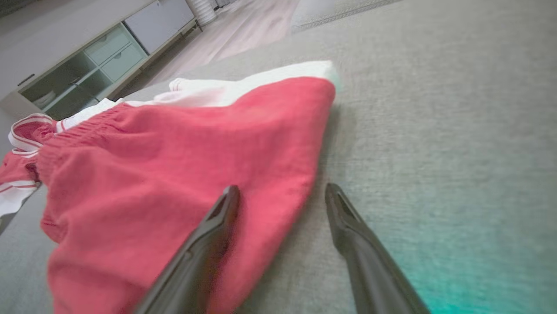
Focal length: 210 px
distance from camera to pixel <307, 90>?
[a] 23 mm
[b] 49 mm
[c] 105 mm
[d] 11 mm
[c]
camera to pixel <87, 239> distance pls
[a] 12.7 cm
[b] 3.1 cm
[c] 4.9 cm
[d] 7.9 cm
[d]
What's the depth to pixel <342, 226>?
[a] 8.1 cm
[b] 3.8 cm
[a]
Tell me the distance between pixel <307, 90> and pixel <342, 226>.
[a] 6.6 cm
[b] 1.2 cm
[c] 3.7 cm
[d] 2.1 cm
[a]
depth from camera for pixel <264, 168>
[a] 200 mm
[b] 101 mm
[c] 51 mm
[b]
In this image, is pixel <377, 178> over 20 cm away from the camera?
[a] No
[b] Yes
[a]
